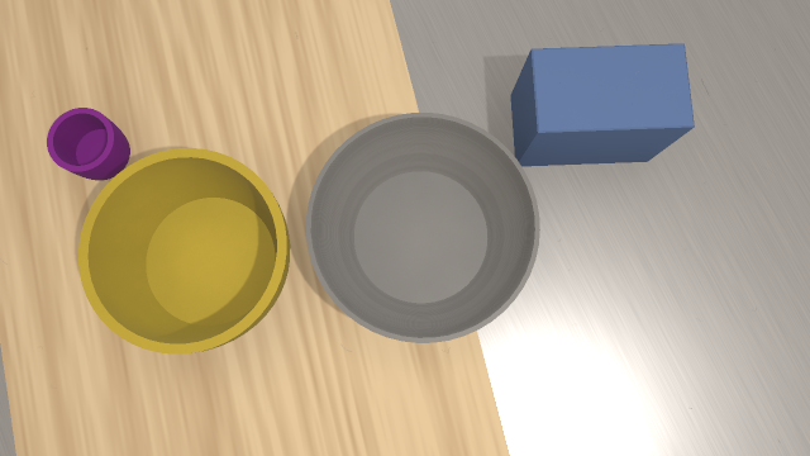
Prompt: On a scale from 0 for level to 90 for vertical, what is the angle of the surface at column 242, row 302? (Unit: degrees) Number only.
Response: 0

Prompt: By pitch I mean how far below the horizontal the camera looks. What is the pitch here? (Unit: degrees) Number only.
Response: 80

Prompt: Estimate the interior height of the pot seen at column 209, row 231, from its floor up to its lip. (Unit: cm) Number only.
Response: 5

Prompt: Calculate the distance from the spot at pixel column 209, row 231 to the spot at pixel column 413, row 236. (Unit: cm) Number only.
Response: 12

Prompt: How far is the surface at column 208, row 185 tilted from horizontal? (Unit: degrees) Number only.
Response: 73

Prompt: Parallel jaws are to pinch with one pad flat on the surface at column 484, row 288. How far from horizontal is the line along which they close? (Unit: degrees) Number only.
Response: 33

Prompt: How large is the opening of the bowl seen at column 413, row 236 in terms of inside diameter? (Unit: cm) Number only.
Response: 12

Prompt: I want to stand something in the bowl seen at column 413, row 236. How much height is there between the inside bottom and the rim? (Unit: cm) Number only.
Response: 4

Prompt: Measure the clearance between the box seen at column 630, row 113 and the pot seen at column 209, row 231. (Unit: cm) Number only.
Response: 13

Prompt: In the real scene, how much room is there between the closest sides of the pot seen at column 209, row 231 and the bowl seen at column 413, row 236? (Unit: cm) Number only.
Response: 1

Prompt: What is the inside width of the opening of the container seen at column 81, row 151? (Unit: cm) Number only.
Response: 3

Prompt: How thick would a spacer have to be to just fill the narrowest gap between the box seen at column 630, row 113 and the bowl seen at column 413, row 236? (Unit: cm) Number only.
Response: 1

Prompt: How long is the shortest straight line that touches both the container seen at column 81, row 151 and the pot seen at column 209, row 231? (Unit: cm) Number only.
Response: 3

